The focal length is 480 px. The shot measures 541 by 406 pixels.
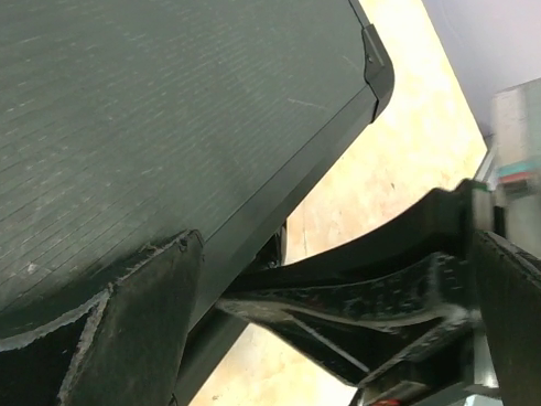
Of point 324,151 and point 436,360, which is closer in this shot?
point 436,360

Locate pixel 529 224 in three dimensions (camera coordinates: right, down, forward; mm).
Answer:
(68, 6, 118)

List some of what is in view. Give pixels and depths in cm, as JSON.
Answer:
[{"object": "lid", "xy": [78, 82], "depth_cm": 14.4}]

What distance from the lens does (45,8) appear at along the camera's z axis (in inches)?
5.61

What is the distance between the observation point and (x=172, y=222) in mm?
154

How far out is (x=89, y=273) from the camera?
5.32 inches

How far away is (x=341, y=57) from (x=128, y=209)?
0.143 m

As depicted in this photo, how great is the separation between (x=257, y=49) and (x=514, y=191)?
12.3cm

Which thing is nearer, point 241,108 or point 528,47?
point 241,108

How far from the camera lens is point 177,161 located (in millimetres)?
161

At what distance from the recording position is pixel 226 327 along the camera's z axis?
0.835 ft

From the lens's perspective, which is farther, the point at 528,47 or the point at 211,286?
the point at 528,47

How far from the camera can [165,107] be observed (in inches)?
6.40

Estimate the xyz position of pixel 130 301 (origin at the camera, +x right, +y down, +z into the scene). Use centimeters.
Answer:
(-2.9, 2.1, 10.6)

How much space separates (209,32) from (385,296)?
11.9cm

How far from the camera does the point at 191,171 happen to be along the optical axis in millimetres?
163

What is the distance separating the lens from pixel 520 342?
10.4 cm

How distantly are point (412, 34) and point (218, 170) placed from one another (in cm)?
44.5
